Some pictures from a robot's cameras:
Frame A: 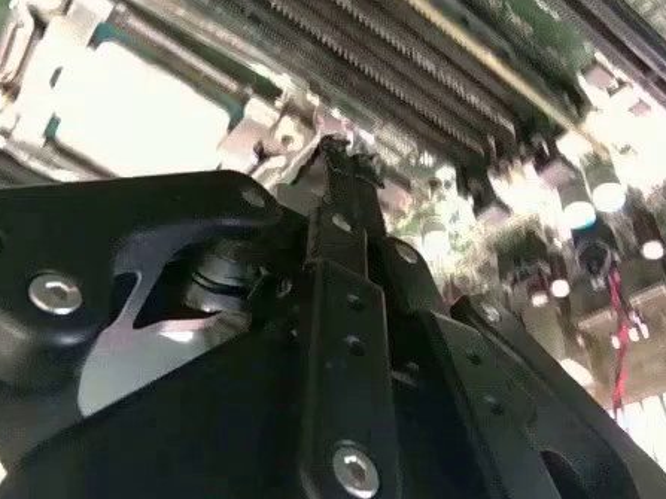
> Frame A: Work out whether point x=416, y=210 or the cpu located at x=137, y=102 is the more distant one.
point x=416, y=210
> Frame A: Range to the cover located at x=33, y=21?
0.139 meters
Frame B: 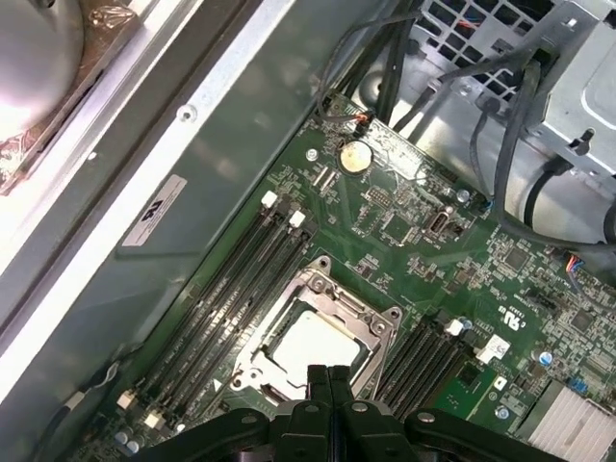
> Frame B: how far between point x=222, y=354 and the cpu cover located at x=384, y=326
0.103 meters
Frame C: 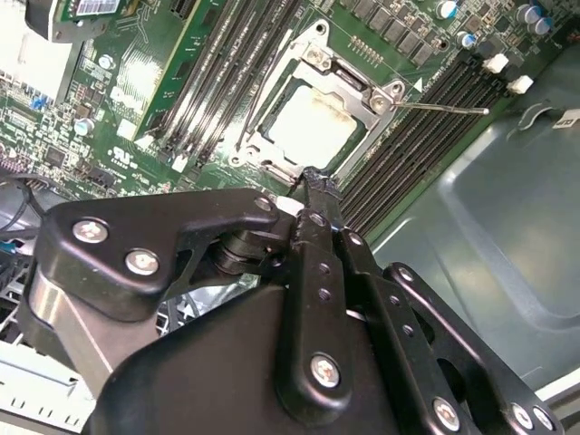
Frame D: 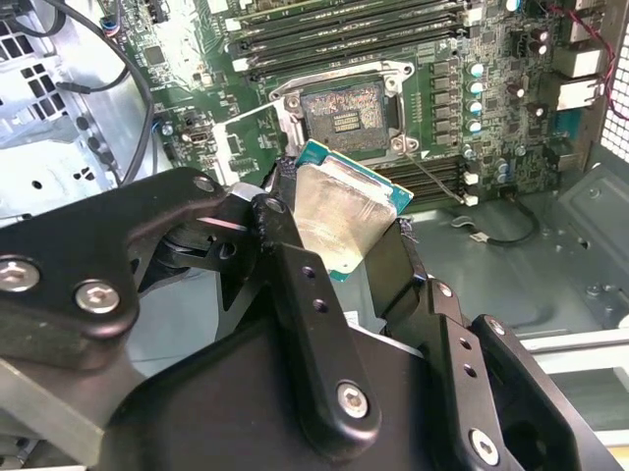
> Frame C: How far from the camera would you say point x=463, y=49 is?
0.198 meters
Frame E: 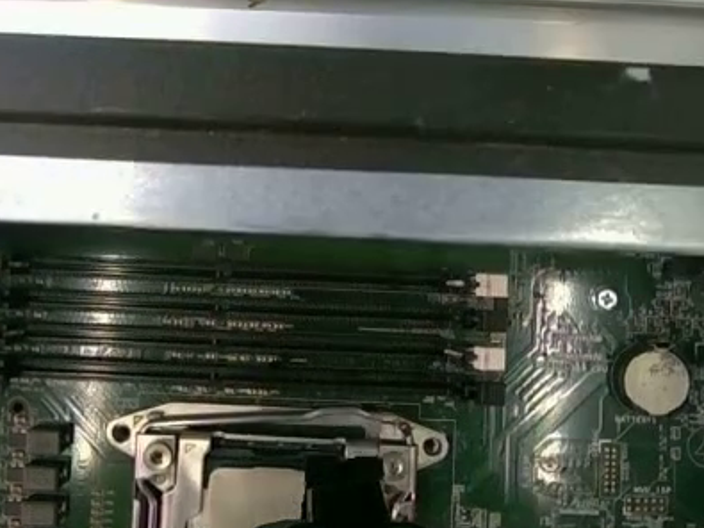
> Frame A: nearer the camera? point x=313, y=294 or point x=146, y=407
point x=146, y=407
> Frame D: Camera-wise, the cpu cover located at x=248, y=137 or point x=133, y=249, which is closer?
point x=133, y=249
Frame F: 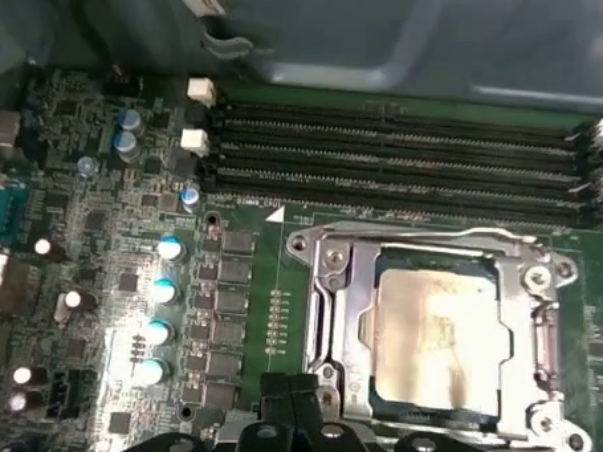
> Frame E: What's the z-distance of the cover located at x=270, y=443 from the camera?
0.211 meters
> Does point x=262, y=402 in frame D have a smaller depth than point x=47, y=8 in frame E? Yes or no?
yes
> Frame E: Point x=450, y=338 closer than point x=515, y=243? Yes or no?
no
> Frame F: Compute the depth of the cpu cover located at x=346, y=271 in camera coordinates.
0.185 meters
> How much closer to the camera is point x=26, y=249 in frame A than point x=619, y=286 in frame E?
0.154 meters
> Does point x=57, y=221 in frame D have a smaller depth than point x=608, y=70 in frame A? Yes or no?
yes
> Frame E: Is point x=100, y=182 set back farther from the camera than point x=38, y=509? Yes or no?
no
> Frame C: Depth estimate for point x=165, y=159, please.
0.219 meters
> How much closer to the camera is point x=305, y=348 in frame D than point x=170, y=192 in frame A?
0.032 meters
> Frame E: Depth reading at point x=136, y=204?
0.068 meters
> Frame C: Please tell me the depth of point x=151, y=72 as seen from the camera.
0.209 meters
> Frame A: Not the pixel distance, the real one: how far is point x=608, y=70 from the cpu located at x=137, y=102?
0.118 meters
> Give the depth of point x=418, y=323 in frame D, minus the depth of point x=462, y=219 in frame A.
-0.082 meters
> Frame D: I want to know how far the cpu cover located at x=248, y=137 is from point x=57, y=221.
0.239 meters
